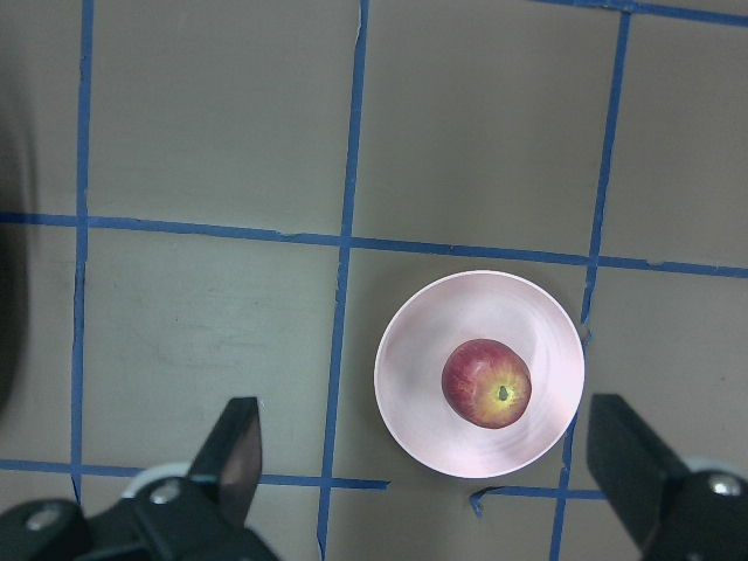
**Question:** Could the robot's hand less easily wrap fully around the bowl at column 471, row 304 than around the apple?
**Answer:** yes

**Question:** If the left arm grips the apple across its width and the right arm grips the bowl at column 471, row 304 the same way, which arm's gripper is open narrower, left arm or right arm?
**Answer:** left arm

